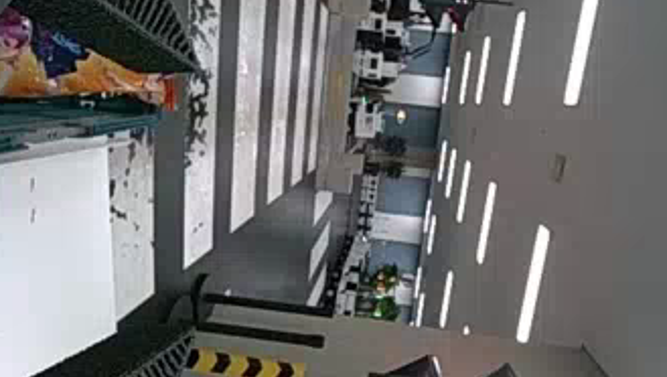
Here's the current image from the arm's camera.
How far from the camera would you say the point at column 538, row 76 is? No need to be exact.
490 centimetres.
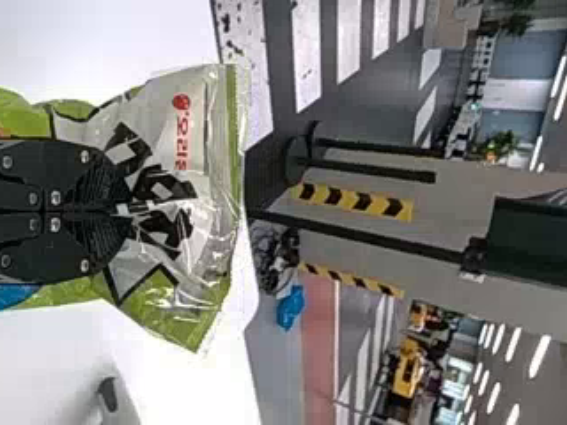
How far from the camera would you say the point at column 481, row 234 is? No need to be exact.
221 centimetres.
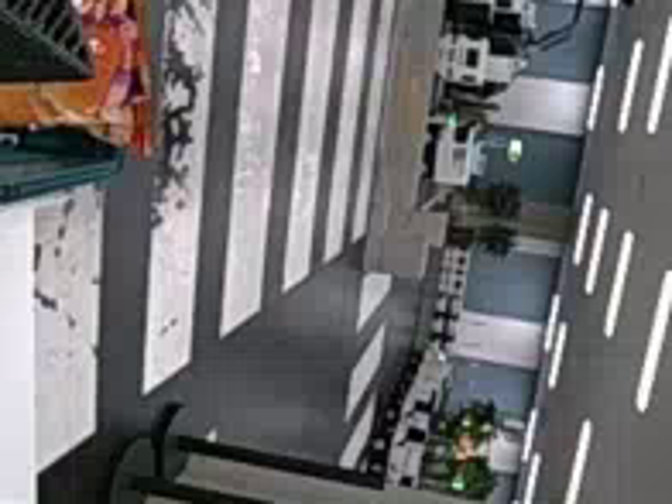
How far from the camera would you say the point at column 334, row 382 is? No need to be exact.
633 centimetres.
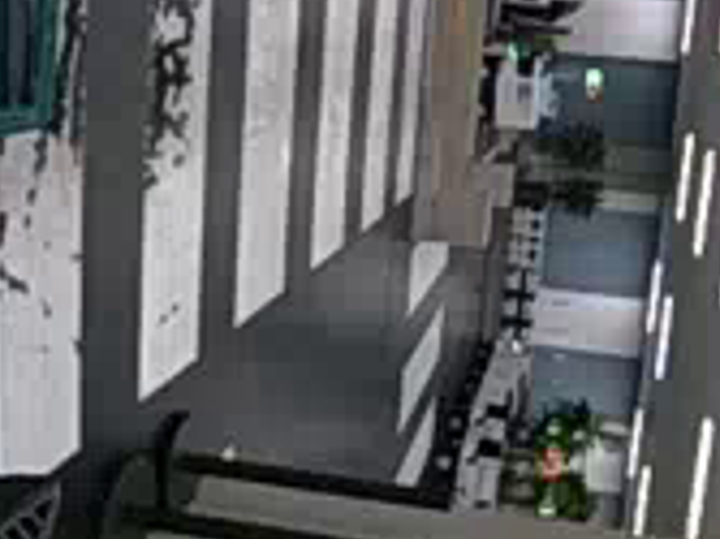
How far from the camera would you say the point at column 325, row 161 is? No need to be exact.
436 centimetres.
